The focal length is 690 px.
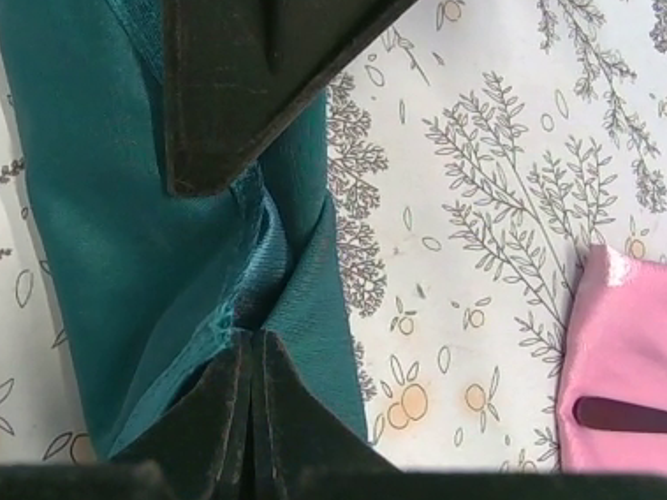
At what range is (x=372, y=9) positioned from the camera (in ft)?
0.467

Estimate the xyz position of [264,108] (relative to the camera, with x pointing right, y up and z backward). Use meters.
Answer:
(-0.015, 0.030, -0.147)

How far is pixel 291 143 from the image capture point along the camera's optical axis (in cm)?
18.7

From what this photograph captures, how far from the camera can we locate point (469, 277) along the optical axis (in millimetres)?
243

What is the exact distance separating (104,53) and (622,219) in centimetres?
20.6

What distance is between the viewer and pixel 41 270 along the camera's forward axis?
0.179 metres

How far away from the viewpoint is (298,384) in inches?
4.31

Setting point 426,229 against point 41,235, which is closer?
point 41,235

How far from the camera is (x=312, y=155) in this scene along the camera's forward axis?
0.188 m

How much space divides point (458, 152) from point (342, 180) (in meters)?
0.048

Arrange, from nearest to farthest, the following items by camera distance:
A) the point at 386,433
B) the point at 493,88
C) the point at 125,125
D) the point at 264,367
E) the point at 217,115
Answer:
the point at 264,367 < the point at 217,115 < the point at 125,125 < the point at 386,433 < the point at 493,88

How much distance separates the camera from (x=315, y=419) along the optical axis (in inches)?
3.72

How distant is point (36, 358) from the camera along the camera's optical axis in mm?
175

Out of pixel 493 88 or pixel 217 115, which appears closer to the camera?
pixel 217 115

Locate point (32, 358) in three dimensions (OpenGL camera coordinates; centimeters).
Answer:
(-7.9, -2.9, -17.5)

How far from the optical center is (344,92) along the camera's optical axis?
23.0 cm

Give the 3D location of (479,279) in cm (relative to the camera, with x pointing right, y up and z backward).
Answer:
(5.0, -1.0, -24.5)

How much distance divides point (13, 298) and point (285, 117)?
3.48 inches

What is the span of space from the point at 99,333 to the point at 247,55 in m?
0.079

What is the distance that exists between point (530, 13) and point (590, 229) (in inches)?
3.37

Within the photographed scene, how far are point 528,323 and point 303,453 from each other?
0.184 m

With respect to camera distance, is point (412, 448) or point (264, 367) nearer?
point (264, 367)

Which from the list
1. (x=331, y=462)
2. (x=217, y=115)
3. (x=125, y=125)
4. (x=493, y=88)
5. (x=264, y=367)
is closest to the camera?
(x=331, y=462)
